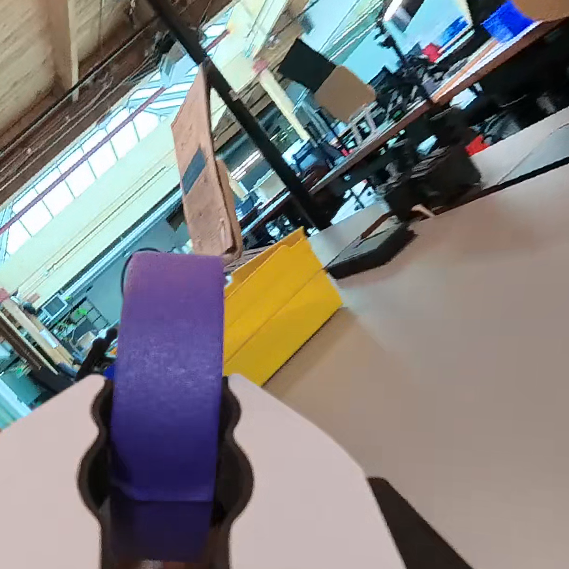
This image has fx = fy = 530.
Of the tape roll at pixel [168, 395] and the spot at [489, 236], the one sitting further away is the spot at [489, 236].
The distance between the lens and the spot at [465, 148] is 74.0 cm.
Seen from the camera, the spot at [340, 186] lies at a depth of 350.0 cm.
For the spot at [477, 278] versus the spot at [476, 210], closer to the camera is the spot at [477, 278].
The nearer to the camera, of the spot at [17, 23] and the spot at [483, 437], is the spot at [483, 437].
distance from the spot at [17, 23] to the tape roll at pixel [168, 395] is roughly 580.3 cm
